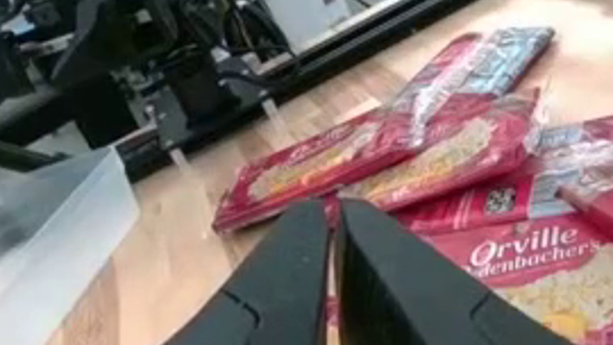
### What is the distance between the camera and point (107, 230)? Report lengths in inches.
The depth is 24 inches.

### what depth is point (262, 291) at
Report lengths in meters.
Estimated at 0.08 meters.

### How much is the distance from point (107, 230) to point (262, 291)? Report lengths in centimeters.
Roughly 56 centimeters.

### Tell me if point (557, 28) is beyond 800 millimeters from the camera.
No.

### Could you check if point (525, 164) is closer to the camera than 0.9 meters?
Yes.

